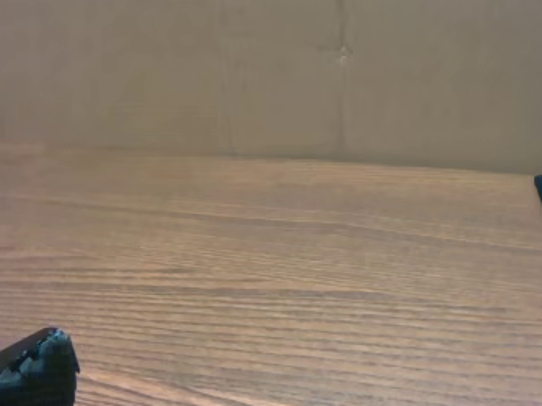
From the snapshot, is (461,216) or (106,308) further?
(461,216)

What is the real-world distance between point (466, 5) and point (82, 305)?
47.3 centimetres

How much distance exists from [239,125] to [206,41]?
11.4 centimetres

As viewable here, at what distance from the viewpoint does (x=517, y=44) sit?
52.0 cm

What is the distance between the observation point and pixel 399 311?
38.8cm

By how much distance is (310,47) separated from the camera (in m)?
0.584

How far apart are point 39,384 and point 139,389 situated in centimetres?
27.4

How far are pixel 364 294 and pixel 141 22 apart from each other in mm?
434

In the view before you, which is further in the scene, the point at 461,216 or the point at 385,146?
the point at 385,146

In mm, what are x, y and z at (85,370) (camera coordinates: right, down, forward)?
(-125, 114, 362)

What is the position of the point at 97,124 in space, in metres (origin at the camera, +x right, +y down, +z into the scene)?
(-0.241, -0.111, 0.723)

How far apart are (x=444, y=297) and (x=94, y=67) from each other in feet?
1.731

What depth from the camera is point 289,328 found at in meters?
0.383

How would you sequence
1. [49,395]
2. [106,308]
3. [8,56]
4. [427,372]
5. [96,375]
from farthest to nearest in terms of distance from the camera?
[8,56] > [106,308] > [96,375] > [427,372] > [49,395]

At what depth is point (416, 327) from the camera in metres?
0.371

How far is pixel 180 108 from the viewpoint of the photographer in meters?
0.672

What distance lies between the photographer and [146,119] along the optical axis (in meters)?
0.697

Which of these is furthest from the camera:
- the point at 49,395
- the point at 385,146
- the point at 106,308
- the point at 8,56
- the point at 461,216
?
the point at 8,56

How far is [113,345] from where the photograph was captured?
1.252ft

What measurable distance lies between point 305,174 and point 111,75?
0.290m

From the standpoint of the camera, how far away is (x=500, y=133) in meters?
0.575

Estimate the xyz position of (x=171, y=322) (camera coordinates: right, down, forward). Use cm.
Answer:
(-7.5, 9.0, 39.9)

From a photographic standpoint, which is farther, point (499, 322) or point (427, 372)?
point (499, 322)
